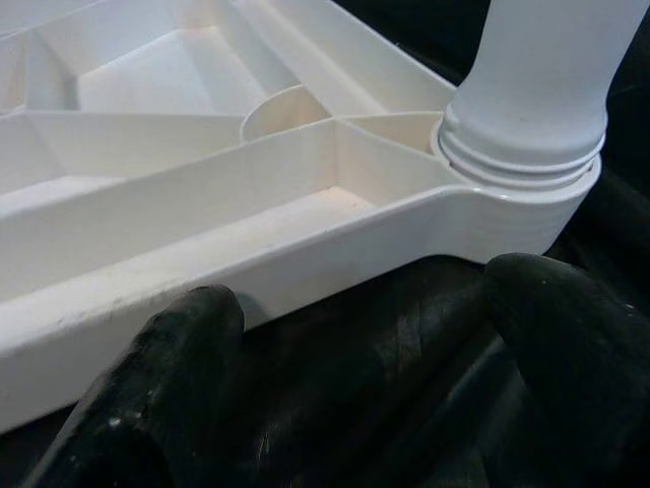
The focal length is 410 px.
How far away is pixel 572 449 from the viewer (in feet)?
0.212

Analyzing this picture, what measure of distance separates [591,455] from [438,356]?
0.060 m

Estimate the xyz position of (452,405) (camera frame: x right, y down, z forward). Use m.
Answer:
(0.034, 0.044, 0.110)

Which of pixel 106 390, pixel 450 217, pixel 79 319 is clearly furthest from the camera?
pixel 450 217

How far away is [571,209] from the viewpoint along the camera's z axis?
0.401ft

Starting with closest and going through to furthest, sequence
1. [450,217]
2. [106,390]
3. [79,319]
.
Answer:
[106,390]
[79,319]
[450,217]

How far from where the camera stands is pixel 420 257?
0.448 ft

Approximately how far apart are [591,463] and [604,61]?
87 mm

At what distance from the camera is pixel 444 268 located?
13.4 centimetres

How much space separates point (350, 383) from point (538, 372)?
5.5cm

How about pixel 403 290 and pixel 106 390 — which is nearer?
pixel 106 390

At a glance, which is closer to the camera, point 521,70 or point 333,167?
point 521,70

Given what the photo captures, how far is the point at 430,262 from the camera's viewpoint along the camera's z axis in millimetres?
137

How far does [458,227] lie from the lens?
12.9 cm

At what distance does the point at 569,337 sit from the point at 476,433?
0.050 m

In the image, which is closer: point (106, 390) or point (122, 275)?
point (106, 390)

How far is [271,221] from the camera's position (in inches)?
6.11

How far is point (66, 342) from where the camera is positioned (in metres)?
0.090

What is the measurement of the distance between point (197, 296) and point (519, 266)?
0.069 meters

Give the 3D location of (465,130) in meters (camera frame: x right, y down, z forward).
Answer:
(0.041, -0.032, 0.121)

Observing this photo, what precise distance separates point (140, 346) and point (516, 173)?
0.338 ft

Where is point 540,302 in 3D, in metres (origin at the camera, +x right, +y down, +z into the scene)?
(0.040, 0.012, 0.076)

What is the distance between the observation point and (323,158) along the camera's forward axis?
0.516 ft
